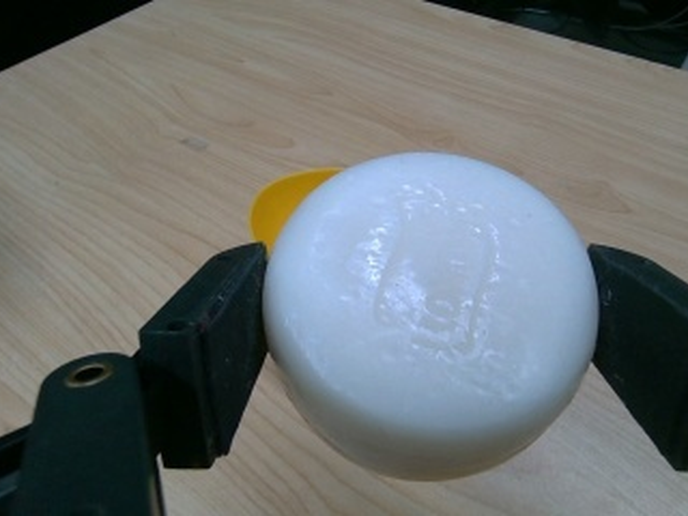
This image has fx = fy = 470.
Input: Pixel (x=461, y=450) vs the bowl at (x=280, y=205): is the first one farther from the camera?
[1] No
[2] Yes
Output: 1
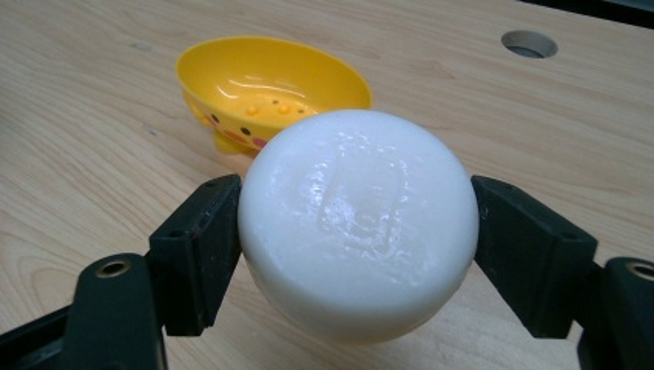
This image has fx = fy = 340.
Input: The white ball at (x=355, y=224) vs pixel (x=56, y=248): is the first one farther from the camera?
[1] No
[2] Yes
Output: 1
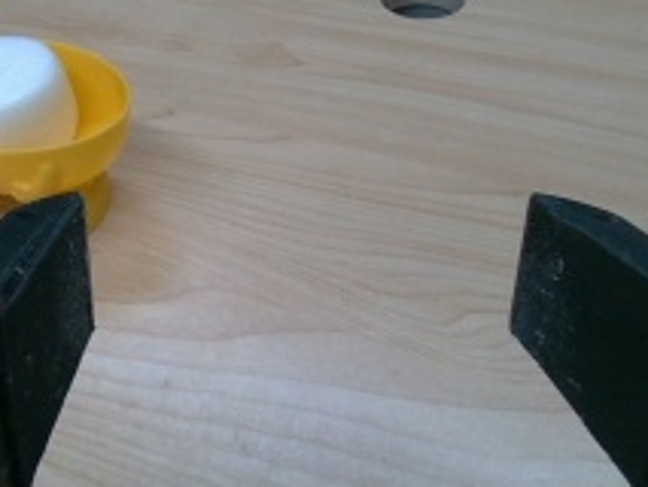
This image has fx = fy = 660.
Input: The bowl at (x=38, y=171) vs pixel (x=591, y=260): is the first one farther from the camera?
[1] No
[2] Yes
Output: 2
